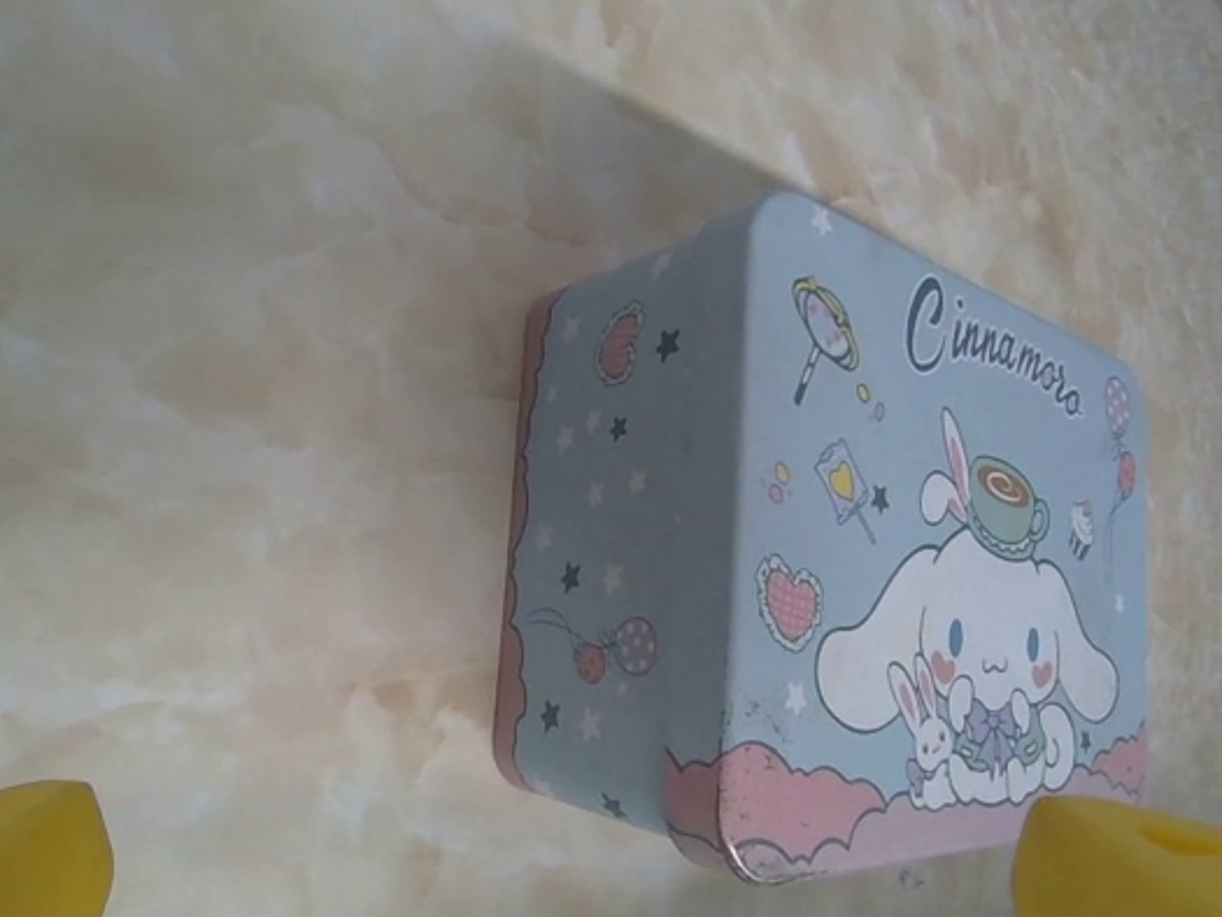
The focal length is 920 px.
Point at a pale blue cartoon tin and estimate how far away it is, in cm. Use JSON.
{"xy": [827, 608], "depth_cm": 17.4}
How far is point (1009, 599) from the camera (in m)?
0.214
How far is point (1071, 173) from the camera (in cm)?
42.1
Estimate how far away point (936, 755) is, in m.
0.193
